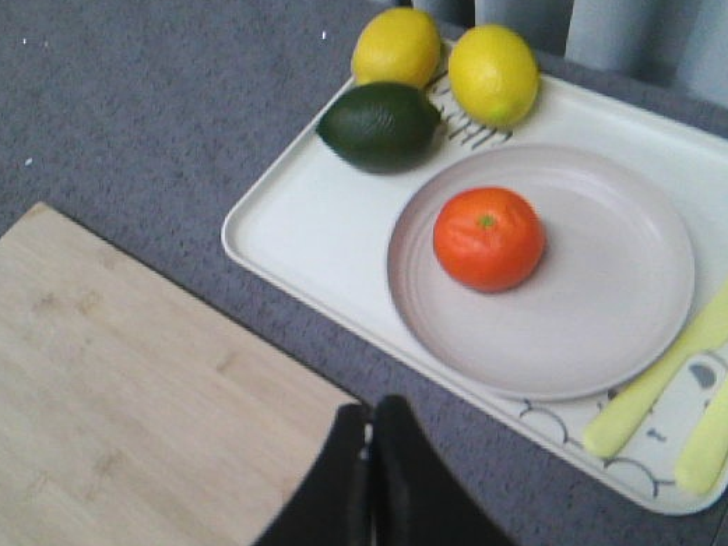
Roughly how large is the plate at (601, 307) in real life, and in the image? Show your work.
Actual size ≈ 19.7 cm
Edge pixels: (387, 273), (693, 273)
Size in pixels = 693 − 387 = 306 px
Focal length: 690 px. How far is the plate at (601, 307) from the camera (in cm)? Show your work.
Depth = focal length × actual size / size in pixels = 690 × 19.7 / 306 = 44.4 cm
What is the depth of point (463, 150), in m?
0.538
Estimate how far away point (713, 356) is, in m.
0.426
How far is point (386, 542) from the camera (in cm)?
9.1
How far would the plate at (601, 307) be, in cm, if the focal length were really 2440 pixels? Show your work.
Depth = focal length × actual size / size in pixels = 2440 × 19.7 / 306 = 157.1 cm
